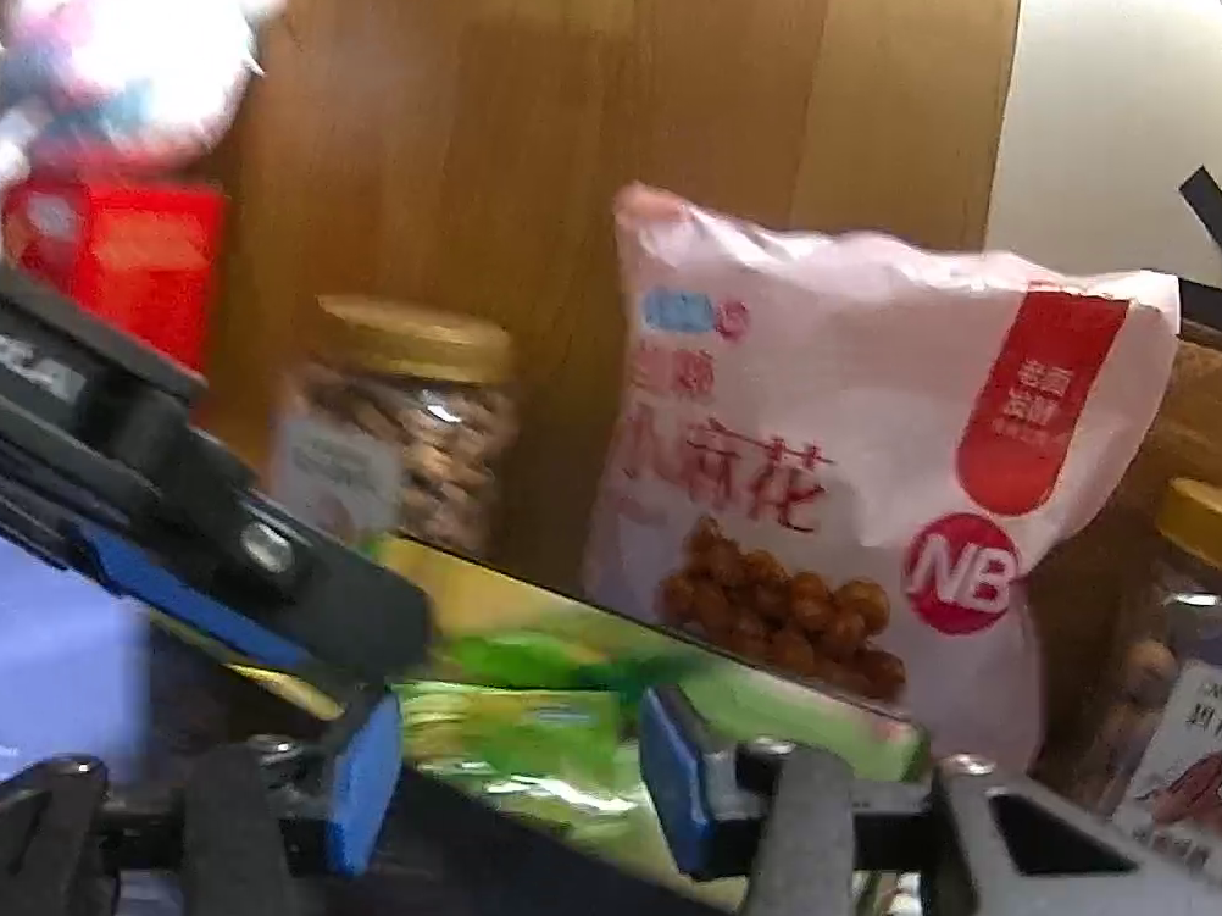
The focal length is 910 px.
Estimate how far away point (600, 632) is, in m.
0.30
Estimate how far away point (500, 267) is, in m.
0.45
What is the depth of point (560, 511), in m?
0.44
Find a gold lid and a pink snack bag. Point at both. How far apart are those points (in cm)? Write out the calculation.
Gold lid: pixel (360, 332), depth ≈ 38.1 cm
Pink snack bag: pixel (861, 431), depth ≈ 31.5 cm
Difference in the image plane ≈ 19.8 cm
Depth difference = 38.1 − 31.5 = 6.6 cm
Total distance = √(difference in the image plane² + depth difference²) = √(19.8² + 6.6²) = 20.9 cm
